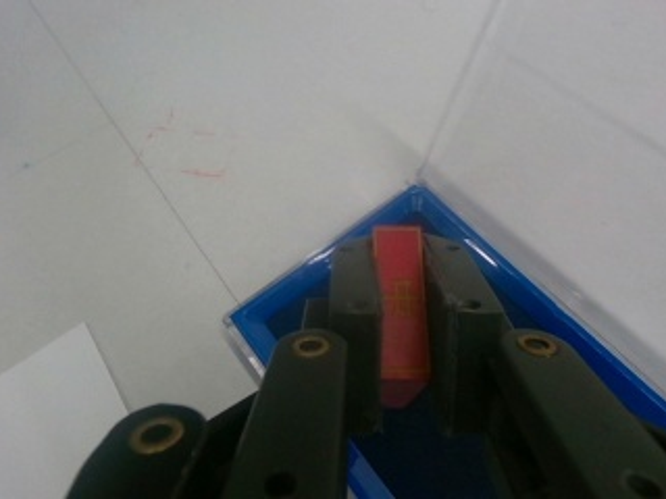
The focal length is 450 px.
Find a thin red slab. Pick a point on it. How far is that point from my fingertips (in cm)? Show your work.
Where the fingertips would meet: pixel (390, 283), depth ~ 11.2 cm
Thin red slab: pixel (400, 312), depth ~ 9.5 cm
Forward = object depth - fingertip depth = 9.5 - 11.2 = -1.7 cm
Right of the fingertips ~ 0.1 cm
Down from the fingertips ~ 0.5 cm
Total distance = sqrt(forward**2 + right**2 + down**2) = sqrt((-1.7)**2 + 0.1**2 + 0.5**2) = 1.8 cm
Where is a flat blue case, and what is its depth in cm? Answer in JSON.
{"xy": [548, 321], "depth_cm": 13.7}
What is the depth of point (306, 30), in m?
0.239
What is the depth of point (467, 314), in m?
0.075
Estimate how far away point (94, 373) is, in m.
0.155
